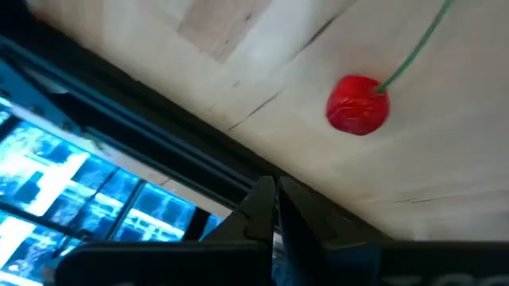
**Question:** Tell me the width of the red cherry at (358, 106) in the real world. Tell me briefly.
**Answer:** Best guess: 2.2 centimetres.

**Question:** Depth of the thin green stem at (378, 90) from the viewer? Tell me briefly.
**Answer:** Looks like 9.5 centimetres.

